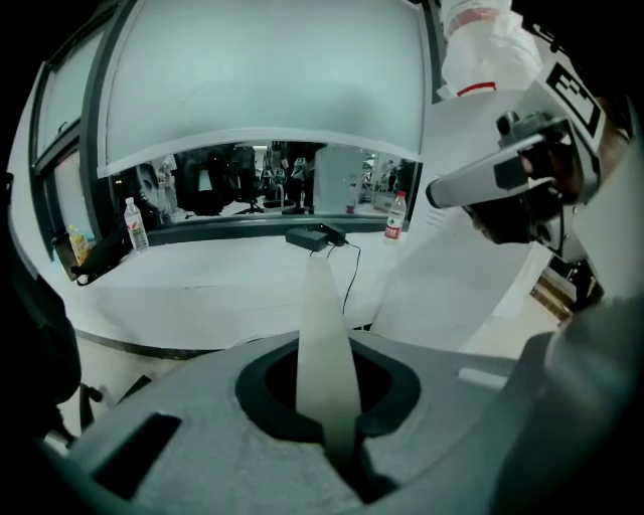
What's the 3D distance the spot at pixel [227, 272] to the spot at pixel [271, 236]? Report lengths in cm. Format: JSON

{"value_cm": 25.7}

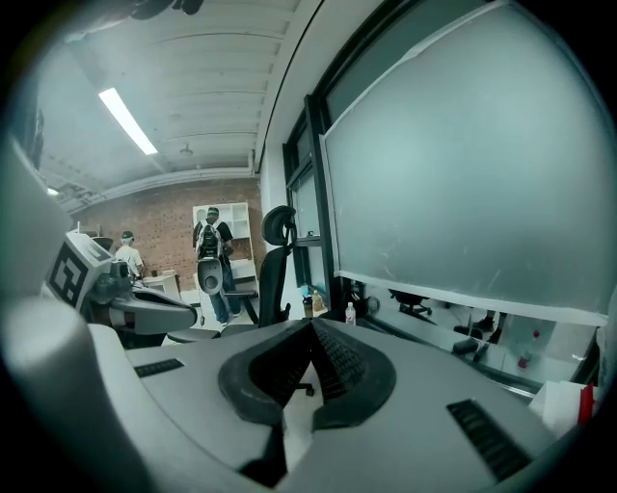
What's the 3D distance the spot at pixel [297, 173] to the spot at pixel [442, 200]? Report lengths in cm. Format: JSON

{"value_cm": 148.9}

